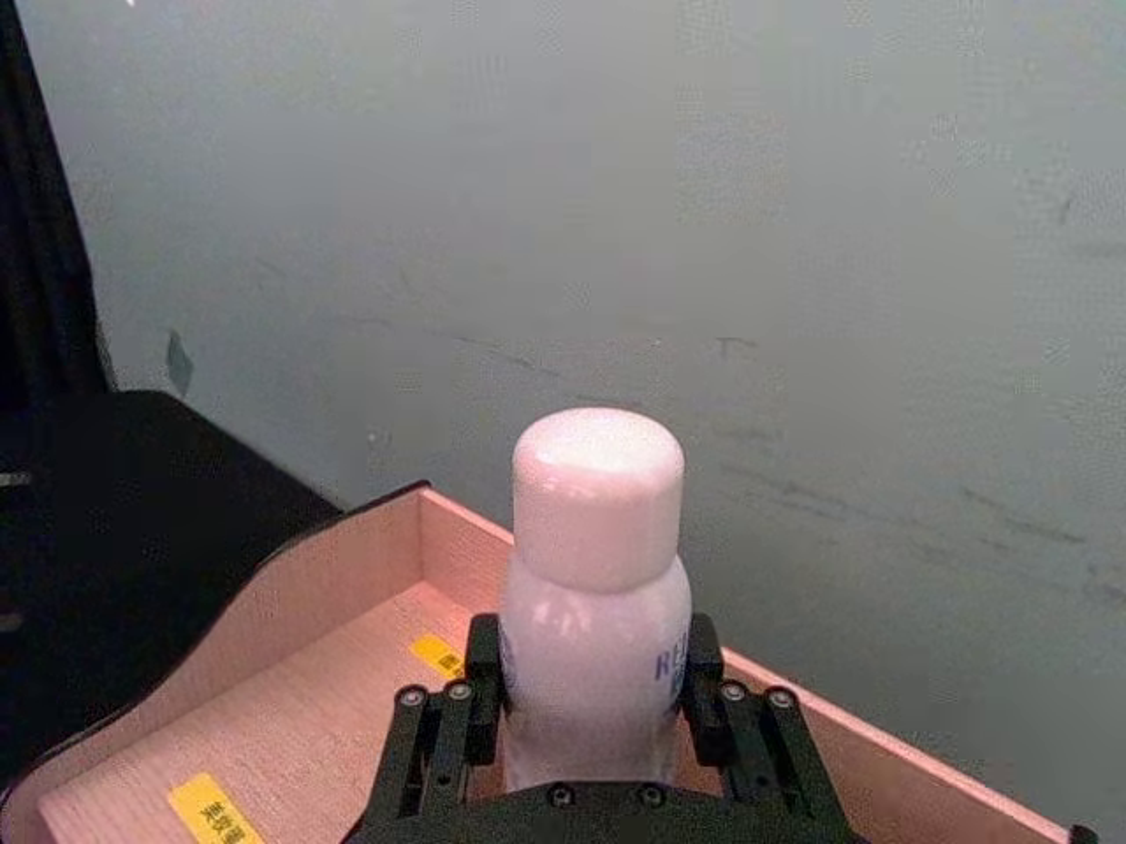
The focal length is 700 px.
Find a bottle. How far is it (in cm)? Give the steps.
Pixel: (595, 605)
Opposite edges: (501, 600), (688, 596)
Size in pixels = √((688 - 501)² + (600 - 596)²) = 187 px
True size ≈ 3.7 cm
Distance from the camera = focal length · true size / size in pixels = 700 · 3.7 / 187 = 13.9 cm
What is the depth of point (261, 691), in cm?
28.3
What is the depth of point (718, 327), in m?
0.303
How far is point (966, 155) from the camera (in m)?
0.224
